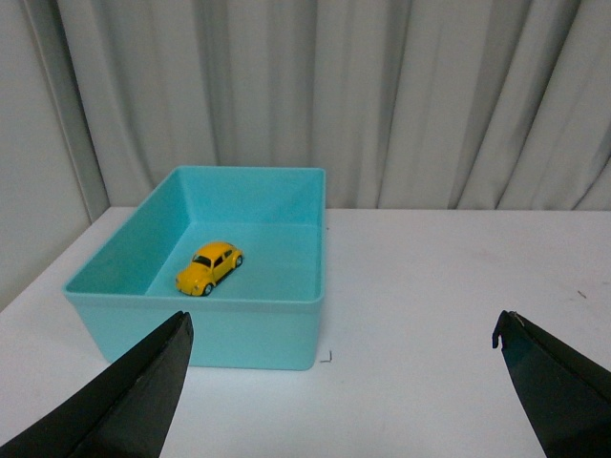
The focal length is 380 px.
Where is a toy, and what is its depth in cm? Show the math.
Position in the image: (215, 260)
Opposite edges: (182, 291), (233, 245)
Size in the image = sqrt((233 - 182)^2 + (291 - 245)^2) = 69 px
Real size ≈ 8.9 cm
Distance from the camera = focal length * real size / size in the image = 380 * 8.9 / 69 = 49.0 cm
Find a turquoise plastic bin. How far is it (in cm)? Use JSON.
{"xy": [208, 197], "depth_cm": 61.7}
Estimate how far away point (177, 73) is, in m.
0.557
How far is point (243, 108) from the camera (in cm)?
59.1
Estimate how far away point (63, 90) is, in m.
0.561
